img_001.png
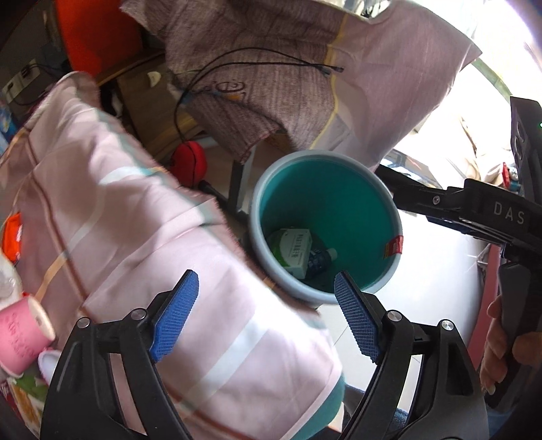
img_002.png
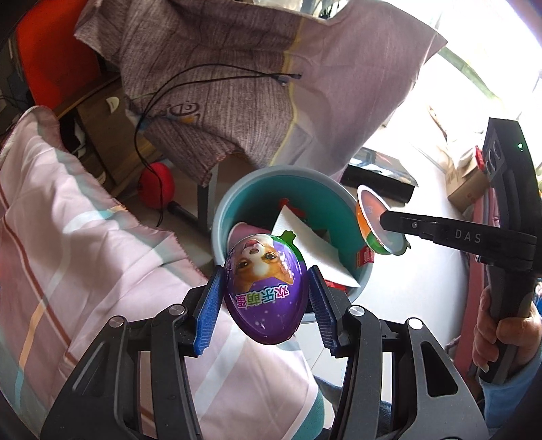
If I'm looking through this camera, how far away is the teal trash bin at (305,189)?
13.7 inches
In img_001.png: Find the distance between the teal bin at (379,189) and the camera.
11.9 inches
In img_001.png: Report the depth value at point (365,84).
15.4 inches
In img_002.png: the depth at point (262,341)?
3.8 inches
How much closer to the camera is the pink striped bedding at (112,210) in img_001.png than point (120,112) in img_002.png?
9.9 inches
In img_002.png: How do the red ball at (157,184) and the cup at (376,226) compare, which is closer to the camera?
the cup
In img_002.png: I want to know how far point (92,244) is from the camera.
5.4 inches
